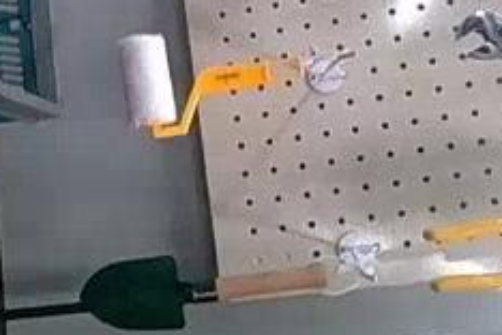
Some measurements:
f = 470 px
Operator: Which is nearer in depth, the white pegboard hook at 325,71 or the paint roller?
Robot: paint roller
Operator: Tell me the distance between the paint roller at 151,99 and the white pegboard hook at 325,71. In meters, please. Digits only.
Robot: 0.193
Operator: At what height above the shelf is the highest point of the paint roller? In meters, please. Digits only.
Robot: 0.147
